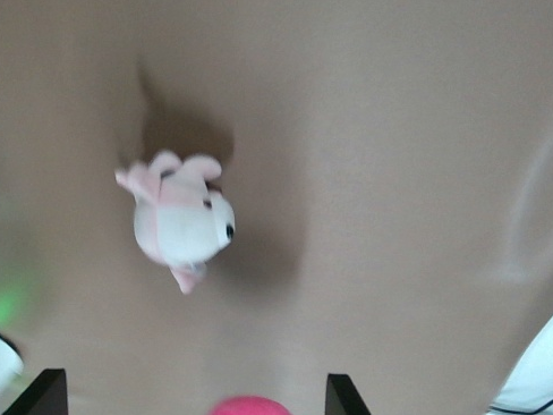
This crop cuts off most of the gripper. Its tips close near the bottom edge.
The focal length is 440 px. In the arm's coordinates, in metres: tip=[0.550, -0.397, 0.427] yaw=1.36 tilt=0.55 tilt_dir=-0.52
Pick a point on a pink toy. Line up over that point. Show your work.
Pink toy: at (184, 220)
Where the gripper would land: (279, 81)
Gap right in the picture ≈ -0.108 m
Gap up in the picture ≈ -0.160 m
Picture right, in the arm's axes = (cos(yaw), sin(yaw)) = (cos(1.36), sin(1.36)) = (0.209, 0.978)
Picture up, in the arm's axes = (-sin(yaw), cos(yaw)) = (-0.978, 0.209)
Move = gap right × picture right + gap up × picture up = -0.108 × (0.209, 0.978) + (-0.160) × (-0.978, 0.209) = (0.134, -0.139) m
Goal = tip + move = (0.550, -0.397) + (0.134, -0.139) = (0.684, -0.536) m
Length of the move = √(0.134² + (-0.139)²) = 0.193 m
Lined up already (within 0.02 m)? 0.193 ≥ 0.02, so no
